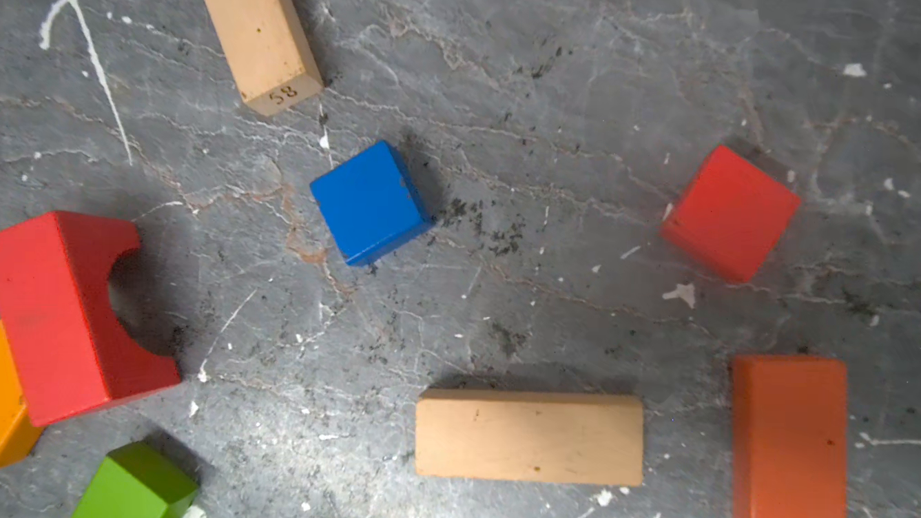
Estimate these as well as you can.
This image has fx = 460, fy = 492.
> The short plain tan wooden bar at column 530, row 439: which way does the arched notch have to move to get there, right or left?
Right.
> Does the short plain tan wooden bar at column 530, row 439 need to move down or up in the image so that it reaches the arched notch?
Up.
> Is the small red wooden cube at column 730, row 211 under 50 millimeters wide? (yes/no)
Yes.
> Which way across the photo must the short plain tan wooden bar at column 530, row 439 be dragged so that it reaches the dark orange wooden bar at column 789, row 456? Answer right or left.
Right.
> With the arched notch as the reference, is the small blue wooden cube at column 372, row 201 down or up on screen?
Up.
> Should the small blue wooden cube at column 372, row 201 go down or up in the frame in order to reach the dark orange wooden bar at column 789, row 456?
Down.
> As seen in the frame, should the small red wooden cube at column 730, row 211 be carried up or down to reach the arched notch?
Down.
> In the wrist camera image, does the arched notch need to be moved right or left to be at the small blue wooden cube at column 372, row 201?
Right.
